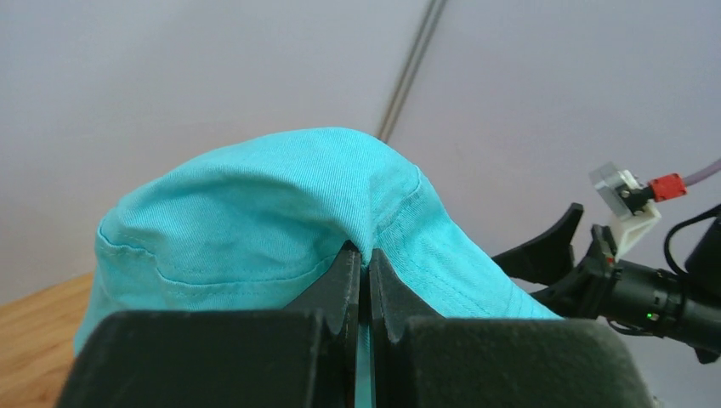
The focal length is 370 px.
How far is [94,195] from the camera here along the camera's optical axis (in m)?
0.482

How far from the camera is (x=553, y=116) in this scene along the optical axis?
0.699 meters

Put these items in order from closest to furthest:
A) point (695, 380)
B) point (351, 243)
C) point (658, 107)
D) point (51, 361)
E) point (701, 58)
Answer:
point (351, 243) < point (51, 361) < point (701, 58) < point (658, 107) < point (695, 380)

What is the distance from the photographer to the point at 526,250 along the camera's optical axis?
410 mm

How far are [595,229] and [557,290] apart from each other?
0.089m

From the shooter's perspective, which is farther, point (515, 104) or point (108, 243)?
point (515, 104)

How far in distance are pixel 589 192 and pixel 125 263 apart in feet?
2.511

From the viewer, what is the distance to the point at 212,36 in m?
0.472

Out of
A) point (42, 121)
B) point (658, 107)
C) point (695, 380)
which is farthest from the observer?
point (695, 380)

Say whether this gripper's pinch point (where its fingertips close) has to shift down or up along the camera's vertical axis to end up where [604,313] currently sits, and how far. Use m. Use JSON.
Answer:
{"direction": "down", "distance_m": 0.076}

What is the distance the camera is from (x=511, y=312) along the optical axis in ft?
0.541

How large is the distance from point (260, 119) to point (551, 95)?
1.767 ft

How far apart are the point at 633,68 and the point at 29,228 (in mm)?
910

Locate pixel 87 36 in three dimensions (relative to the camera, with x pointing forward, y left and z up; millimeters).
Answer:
(374, 289, 176)

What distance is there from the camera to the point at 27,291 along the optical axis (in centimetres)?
49.4

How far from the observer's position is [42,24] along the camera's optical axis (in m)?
0.344

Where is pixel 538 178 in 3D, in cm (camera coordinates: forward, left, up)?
(75.1, -35.2, 5.9)

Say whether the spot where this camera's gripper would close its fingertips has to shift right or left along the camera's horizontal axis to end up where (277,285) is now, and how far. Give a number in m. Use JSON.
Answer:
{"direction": "left", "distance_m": 0.033}

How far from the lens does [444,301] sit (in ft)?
0.500

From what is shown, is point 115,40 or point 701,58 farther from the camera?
point 701,58

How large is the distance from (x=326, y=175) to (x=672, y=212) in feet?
2.431

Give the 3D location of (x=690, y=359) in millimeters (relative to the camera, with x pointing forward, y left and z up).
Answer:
(681, -607, -286)

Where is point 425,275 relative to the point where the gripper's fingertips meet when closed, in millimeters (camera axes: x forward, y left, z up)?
(7, -26, -11)

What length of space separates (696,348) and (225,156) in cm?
41.7

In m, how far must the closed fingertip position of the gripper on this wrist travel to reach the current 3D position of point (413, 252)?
0.023

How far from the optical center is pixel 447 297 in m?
0.154

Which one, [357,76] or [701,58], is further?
[357,76]
